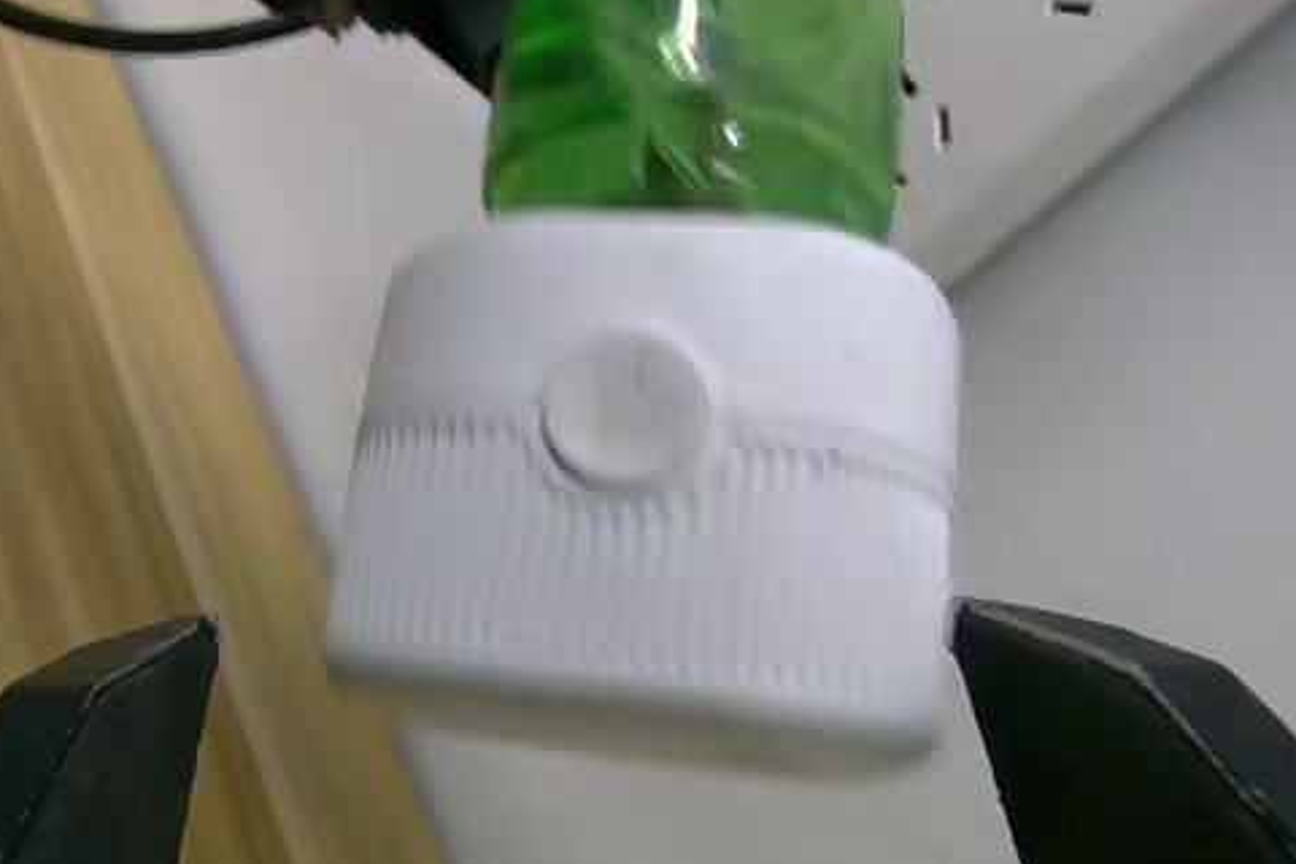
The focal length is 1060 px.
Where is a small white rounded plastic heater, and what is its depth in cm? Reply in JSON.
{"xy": [652, 479], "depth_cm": 8.1}
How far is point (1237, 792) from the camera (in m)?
0.064
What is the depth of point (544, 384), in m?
0.089
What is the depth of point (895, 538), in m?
0.081
